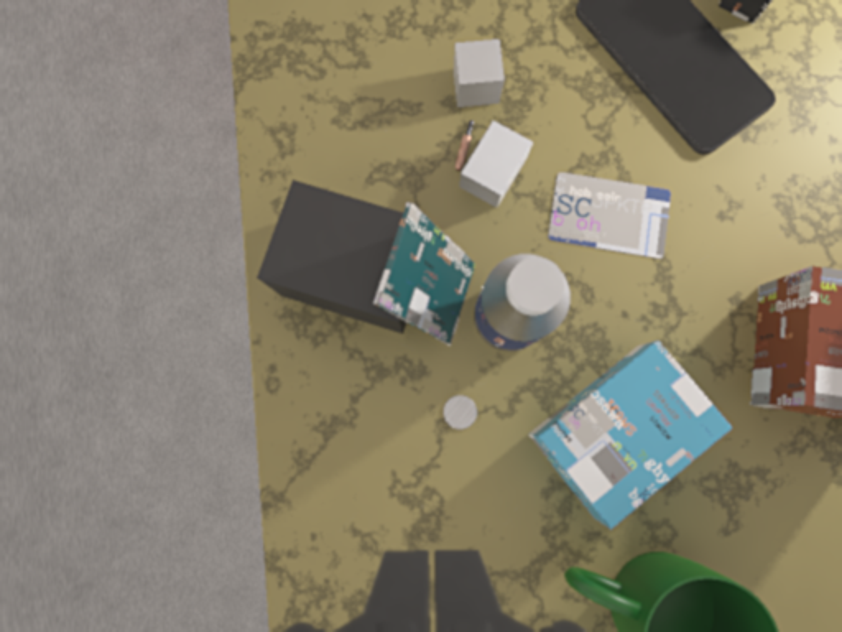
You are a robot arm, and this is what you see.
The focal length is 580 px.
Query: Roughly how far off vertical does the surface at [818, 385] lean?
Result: 90°
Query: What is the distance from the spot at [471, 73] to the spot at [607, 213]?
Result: 14.4 cm
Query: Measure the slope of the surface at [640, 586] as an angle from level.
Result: 88°
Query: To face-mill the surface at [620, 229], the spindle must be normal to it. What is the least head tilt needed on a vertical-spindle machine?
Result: 0°
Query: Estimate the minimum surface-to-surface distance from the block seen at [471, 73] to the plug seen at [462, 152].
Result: 1.4 cm
